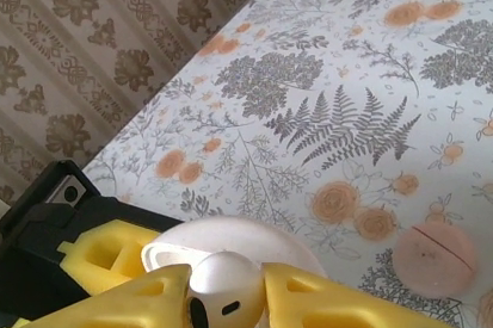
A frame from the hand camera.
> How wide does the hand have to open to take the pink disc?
1.9 in
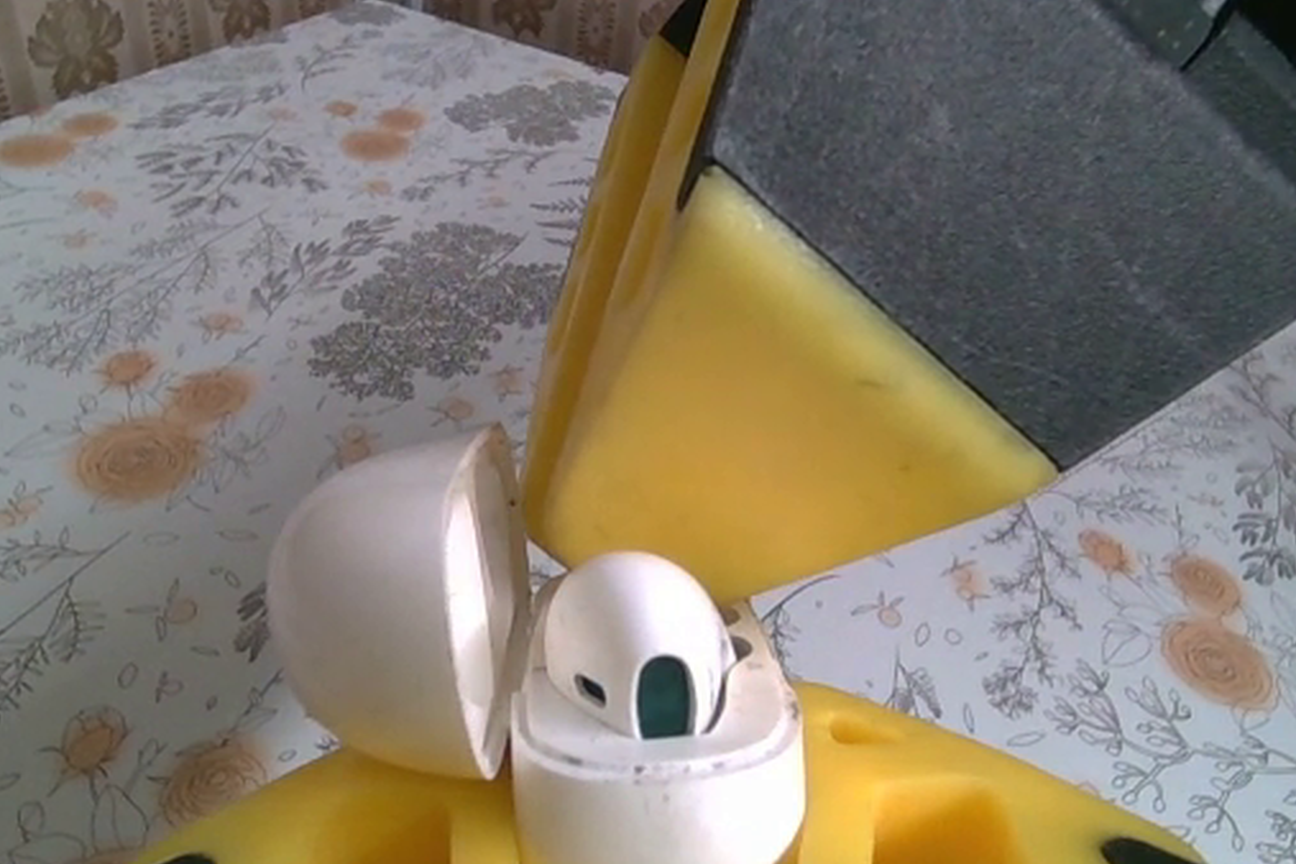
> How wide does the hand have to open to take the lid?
0.8 in
